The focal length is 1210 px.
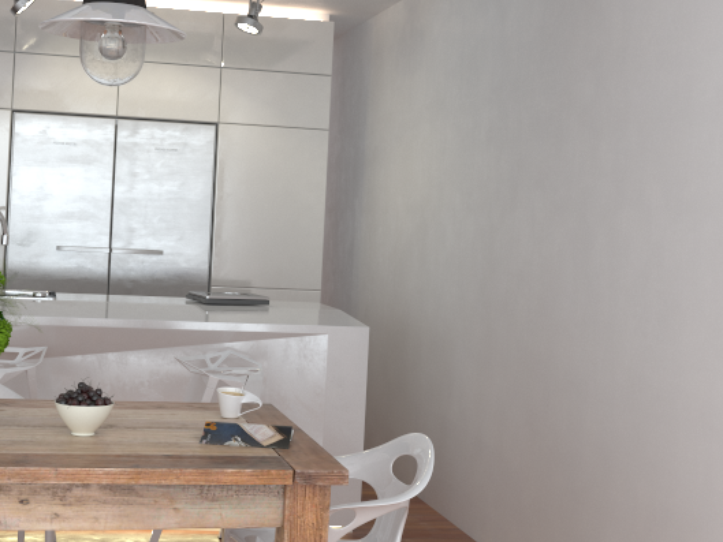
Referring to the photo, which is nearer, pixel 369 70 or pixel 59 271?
pixel 59 271

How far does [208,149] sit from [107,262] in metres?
0.84

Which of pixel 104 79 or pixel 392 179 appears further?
pixel 392 179

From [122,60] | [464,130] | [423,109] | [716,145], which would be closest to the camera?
[122,60]

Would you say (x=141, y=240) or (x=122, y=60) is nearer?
(x=122, y=60)

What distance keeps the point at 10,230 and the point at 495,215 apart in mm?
2832

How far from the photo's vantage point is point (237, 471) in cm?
266

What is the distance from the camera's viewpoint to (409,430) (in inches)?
238

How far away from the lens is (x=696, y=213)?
139 inches

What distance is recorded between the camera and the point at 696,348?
350cm

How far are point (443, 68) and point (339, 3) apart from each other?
1138 millimetres

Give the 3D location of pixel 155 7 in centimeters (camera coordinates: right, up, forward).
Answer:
(-114, 146, 659)

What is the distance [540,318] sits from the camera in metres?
4.55

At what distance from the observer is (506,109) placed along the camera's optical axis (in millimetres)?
4957

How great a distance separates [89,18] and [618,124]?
74.4 inches

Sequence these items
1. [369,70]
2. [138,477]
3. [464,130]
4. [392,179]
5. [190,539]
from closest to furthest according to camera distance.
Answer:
[138,477] < [190,539] < [464,130] < [392,179] < [369,70]

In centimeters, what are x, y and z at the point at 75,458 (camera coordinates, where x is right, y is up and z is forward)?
(-63, -42, 268)

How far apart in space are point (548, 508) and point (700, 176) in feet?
4.86

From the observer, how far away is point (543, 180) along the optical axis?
4575 mm

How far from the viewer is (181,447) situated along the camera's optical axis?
2.88m

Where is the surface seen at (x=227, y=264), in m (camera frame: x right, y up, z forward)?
(-0.75, 0.04, 6.76)

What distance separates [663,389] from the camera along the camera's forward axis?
12.0 ft

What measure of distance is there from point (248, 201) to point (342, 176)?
985 mm
